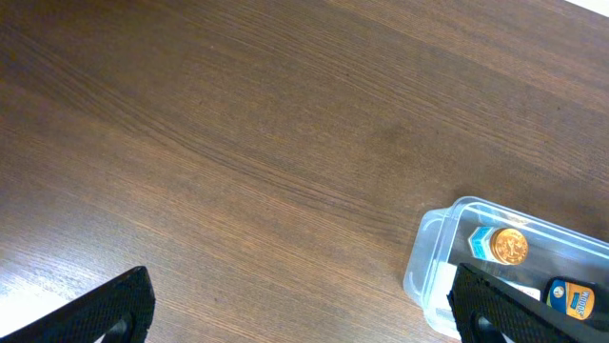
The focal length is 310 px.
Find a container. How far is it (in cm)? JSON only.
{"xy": [569, 255], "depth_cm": 39.7}
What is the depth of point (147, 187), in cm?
38.8
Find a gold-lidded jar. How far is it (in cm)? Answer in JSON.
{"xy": [508, 241], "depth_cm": 34.0}
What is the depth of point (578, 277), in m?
0.39
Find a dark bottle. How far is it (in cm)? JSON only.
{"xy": [578, 298], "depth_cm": 36.1}
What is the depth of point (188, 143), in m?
0.40
